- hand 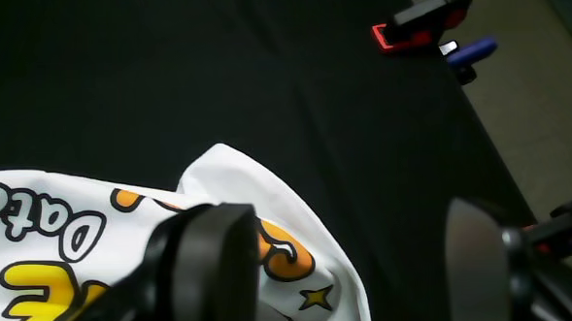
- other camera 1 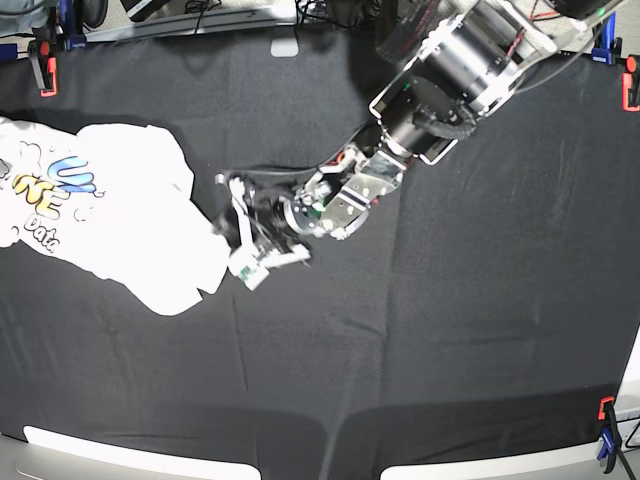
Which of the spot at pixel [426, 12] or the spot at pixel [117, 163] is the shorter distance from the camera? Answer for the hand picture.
spot at pixel [117, 163]

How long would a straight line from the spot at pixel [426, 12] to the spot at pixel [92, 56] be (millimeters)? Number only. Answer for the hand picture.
300

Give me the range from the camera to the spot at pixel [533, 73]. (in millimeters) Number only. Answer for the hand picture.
1902

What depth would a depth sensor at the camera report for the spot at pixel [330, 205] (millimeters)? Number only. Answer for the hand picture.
425

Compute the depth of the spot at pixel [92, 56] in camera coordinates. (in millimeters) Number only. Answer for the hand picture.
464

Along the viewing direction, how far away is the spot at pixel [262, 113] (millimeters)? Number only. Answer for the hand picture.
464

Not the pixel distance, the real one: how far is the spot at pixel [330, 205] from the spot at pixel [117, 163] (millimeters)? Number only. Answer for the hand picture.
164

